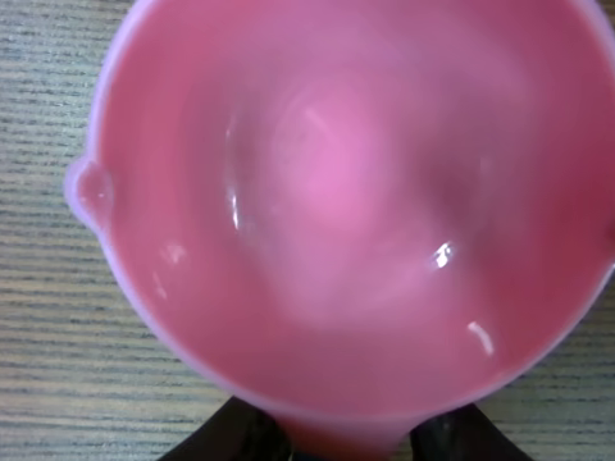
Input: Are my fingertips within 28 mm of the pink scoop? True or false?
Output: false
